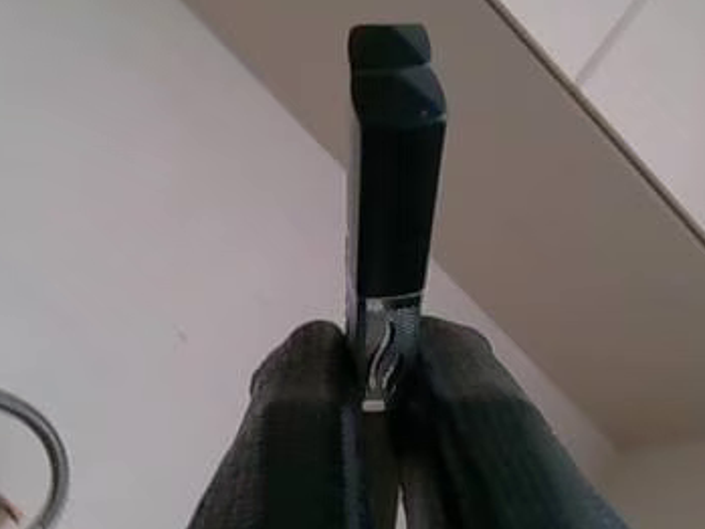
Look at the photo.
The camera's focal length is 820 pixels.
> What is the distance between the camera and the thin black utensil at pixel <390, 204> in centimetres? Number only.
7.8
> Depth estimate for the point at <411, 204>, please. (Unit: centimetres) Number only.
7.8
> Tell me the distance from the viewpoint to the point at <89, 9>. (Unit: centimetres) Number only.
90.2
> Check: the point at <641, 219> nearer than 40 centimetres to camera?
No.
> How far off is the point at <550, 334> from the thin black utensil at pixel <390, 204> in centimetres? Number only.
93.3
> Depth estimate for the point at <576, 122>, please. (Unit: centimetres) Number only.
75.7
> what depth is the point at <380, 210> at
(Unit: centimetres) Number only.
7.9
